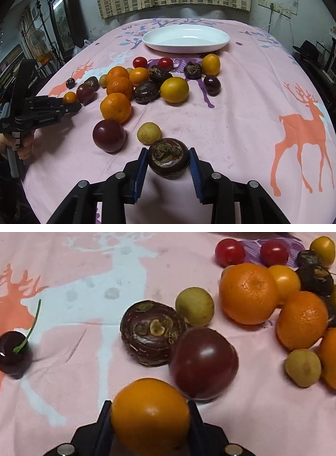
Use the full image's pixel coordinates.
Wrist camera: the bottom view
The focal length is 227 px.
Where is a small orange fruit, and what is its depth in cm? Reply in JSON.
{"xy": [151, 417], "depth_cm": 9.2}
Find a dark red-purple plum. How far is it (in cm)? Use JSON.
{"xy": [203, 362], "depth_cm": 11.0}
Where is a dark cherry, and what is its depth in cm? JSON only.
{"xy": [13, 353], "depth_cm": 12.7}
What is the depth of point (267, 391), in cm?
12.8
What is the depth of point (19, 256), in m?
0.222
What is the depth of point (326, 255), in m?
0.193
